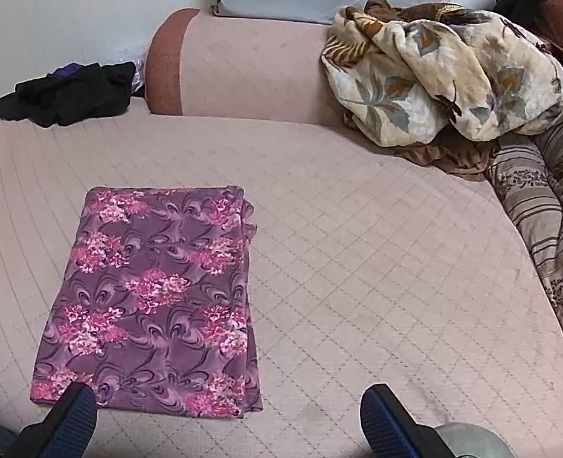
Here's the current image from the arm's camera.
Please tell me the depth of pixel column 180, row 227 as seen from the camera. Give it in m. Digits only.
0.444
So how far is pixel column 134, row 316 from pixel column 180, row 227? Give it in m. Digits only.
0.133
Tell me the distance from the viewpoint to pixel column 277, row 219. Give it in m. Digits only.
0.540
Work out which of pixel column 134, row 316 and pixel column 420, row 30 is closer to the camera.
pixel column 134, row 316
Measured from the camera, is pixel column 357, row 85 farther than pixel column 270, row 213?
Yes.
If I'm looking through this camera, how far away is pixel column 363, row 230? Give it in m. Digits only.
0.540
